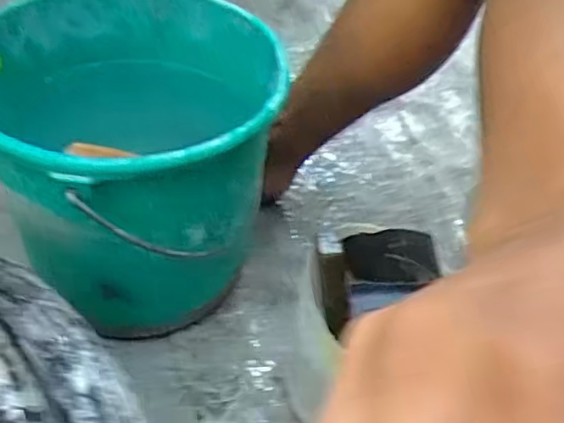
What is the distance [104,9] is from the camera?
1.981 ft

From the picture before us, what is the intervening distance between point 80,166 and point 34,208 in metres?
0.092

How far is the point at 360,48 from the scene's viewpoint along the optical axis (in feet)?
1.914

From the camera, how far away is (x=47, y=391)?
0.328 m

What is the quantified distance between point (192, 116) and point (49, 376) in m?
0.355

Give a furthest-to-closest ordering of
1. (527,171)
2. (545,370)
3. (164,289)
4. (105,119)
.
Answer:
(105,119)
(164,289)
(527,171)
(545,370)

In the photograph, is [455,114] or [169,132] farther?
[455,114]

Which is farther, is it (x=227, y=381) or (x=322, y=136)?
(x=322, y=136)

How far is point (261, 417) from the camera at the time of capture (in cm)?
57.2

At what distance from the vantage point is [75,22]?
59.8 cm

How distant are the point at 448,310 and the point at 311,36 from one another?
1.031m

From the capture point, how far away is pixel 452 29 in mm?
587

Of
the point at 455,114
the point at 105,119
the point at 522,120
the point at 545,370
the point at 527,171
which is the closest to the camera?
the point at 545,370

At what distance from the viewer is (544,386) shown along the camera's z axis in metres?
0.114

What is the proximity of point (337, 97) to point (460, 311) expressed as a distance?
50.6cm

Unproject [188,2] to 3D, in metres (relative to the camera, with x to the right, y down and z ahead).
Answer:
(-0.092, -0.206, 0.597)

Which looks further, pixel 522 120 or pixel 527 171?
pixel 522 120

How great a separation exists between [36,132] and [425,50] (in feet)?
1.278

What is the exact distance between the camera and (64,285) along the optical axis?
545 millimetres

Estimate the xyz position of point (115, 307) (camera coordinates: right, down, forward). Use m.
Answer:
(-0.154, 0.089, 0.572)

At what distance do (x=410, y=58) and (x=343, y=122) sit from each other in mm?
99

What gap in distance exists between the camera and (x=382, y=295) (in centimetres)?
54.4

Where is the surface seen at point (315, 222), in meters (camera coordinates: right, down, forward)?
(0.042, 0.014, 0.763)
